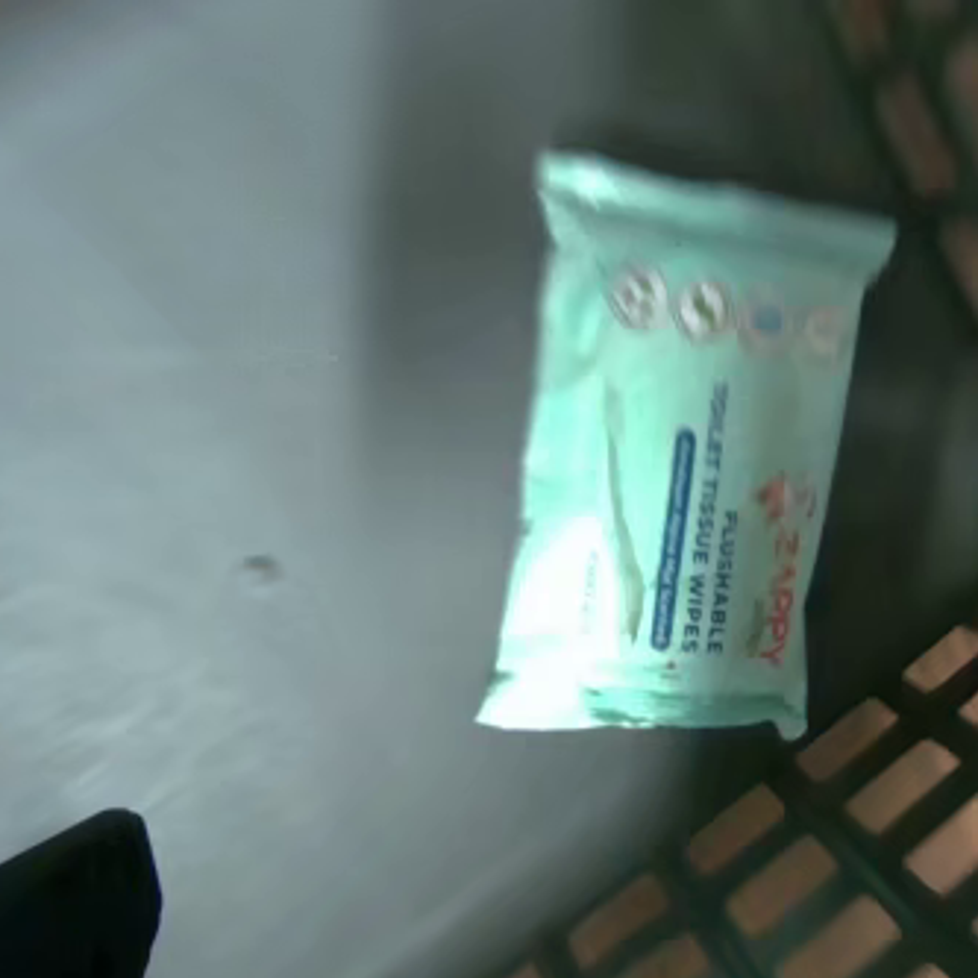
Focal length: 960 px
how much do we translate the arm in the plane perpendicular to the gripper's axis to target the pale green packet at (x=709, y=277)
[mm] right by 23 and up by 30
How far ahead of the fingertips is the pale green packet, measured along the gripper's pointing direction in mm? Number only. 141
